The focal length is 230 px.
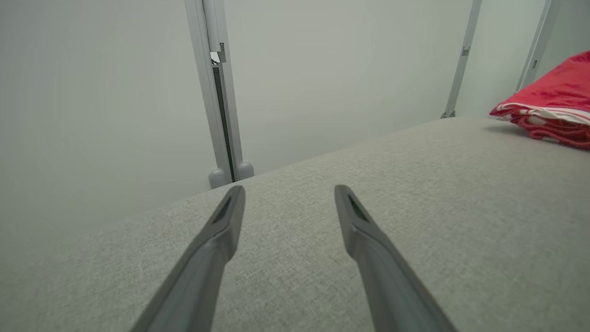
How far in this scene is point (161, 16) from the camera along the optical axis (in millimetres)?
377

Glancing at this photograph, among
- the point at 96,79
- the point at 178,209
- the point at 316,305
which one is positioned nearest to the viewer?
the point at 316,305

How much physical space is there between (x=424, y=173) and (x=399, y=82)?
0.64 meters

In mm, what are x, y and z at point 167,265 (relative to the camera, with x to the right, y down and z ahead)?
(-90, 62, 156)

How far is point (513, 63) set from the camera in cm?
89.2

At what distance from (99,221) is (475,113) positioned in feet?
4.70

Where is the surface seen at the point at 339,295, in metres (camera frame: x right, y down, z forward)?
(0.025, 0.067, 0.126)

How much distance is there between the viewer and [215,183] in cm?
55.0

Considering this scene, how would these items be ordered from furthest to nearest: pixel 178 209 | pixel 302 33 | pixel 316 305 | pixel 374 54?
pixel 374 54 > pixel 302 33 > pixel 178 209 > pixel 316 305

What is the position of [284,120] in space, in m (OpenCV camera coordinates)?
(-0.029, -0.148, 0.587)

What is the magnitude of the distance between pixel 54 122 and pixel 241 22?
0.38 meters

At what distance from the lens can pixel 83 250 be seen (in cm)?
17.7

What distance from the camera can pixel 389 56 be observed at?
2.293 feet

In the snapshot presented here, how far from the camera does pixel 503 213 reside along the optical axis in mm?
189

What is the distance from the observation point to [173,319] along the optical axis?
52mm

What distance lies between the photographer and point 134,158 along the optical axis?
43.8cm

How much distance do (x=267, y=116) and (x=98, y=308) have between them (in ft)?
1.61

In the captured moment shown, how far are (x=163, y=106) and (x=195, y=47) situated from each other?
0.13 metres

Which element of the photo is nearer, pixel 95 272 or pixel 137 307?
pixel 137 307

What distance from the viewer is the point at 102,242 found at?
0.18 metres

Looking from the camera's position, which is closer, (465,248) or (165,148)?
(465,248)

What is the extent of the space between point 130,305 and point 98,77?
41.0 cm

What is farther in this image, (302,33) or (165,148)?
(302,33)
